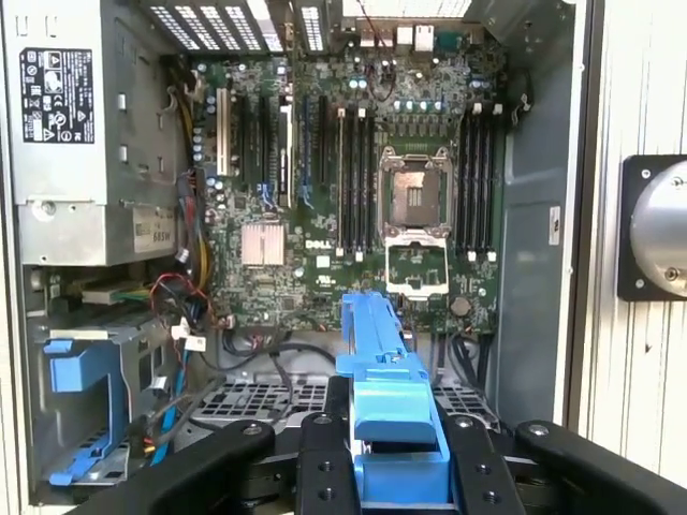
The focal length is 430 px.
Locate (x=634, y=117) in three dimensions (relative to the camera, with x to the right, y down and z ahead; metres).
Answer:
(0.325, -0.162, 0.467)

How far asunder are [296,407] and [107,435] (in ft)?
0.581

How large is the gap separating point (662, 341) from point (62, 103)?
25.20 inches

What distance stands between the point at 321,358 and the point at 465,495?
40.7 cm

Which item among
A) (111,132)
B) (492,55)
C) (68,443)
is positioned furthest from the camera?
(492,55)

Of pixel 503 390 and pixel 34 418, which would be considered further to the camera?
pixel 503 390

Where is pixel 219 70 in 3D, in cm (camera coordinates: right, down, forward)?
(-12.8, -20.1, 43.9)

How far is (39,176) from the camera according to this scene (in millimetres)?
303

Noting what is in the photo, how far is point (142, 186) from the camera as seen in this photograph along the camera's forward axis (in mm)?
356

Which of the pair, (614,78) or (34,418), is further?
(614,78)

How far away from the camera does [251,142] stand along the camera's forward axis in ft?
1.457

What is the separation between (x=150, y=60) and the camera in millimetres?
366

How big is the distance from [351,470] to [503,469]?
33 millimetres

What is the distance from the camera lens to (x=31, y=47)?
0.294 metres

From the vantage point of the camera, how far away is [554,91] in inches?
13.26

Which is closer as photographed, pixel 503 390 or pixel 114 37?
pixel 114 37

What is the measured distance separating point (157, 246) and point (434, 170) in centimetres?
28.4

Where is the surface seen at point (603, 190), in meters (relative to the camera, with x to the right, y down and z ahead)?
(0.296, -0.083, 0.478)

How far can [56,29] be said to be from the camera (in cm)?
29.3

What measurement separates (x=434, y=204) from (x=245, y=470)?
38.2 cm

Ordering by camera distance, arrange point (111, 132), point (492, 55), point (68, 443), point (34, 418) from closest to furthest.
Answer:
point (111, 132), point (34, 418), point (68, 443), point (492, 55)

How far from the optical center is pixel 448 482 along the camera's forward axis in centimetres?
9.8

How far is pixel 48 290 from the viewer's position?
337 millimetres
